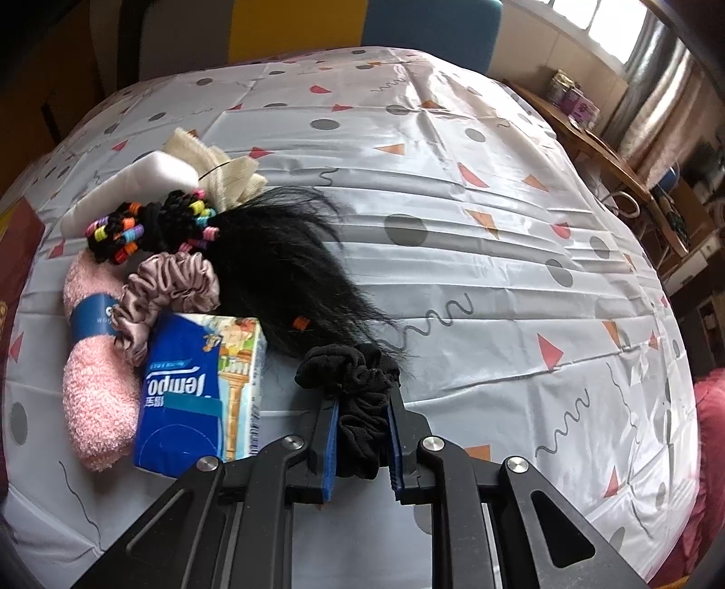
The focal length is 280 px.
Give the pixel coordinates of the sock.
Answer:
(90, 389)

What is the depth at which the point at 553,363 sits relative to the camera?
151 millimetres

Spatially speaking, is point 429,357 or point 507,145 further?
point 507,145

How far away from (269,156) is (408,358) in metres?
0.197

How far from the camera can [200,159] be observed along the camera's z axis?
156mm

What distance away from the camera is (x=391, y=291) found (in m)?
0.156

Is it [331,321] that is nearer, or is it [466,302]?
[331,321]

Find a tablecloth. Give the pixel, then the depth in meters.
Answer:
(498, 272), 0.177 meters

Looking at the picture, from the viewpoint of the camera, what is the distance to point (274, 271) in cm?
11.9

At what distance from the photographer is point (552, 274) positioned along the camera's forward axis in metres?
0.187

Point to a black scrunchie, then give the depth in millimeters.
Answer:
(358,385), 104 millimeters

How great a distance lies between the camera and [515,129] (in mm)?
258

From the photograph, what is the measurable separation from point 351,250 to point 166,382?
0.124m

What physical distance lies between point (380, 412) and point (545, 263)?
189mm

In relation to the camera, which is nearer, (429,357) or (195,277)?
(195,277)

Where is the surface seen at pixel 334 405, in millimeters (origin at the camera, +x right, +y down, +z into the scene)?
(-10, 34, 102)

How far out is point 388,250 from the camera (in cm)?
16.9

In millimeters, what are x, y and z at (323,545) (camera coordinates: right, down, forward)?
(-17, 101, 92)

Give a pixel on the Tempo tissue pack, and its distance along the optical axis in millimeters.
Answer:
[199,389], 93 millimeters

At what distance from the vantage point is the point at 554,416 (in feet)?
0.439

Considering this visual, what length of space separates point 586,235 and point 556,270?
0.330ft
